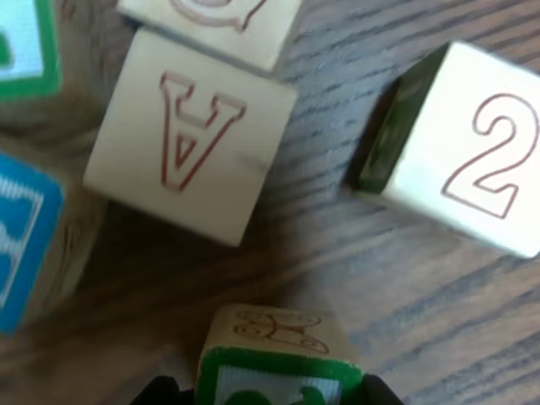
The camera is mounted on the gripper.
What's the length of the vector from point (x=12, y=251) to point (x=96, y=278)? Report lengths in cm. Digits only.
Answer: 3.3
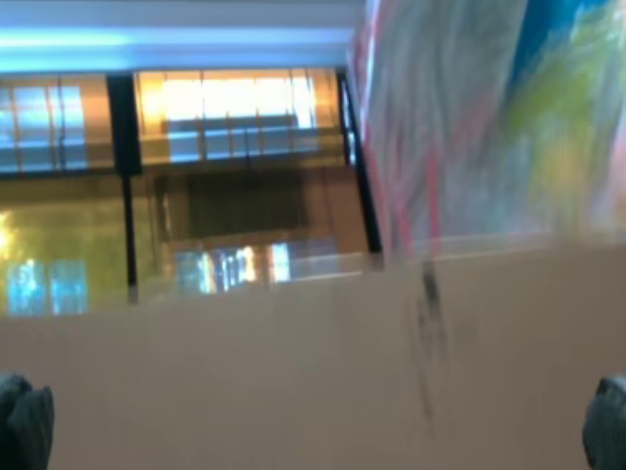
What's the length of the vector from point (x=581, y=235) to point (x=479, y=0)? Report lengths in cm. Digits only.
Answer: 89.8
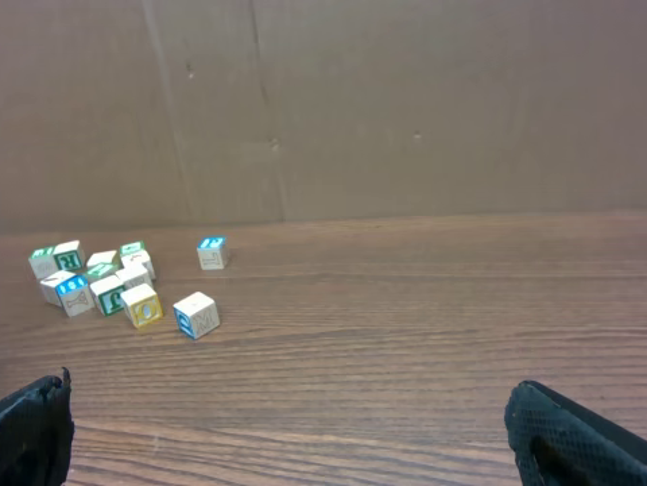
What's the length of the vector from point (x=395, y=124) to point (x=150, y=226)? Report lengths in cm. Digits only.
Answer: 41.5
